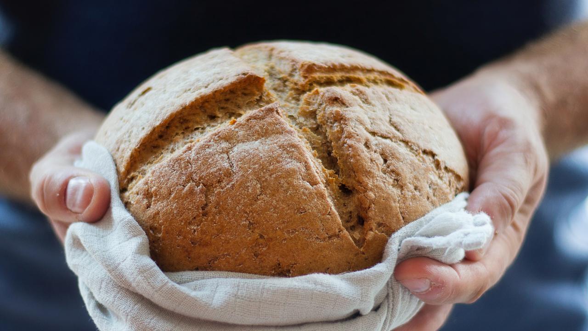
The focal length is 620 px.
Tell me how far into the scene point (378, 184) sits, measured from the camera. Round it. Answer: 14 inches
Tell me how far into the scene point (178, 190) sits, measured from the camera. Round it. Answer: 13 inches
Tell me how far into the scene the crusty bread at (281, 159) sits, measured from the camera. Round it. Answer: 13 inches
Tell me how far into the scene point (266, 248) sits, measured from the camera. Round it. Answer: 13 inches
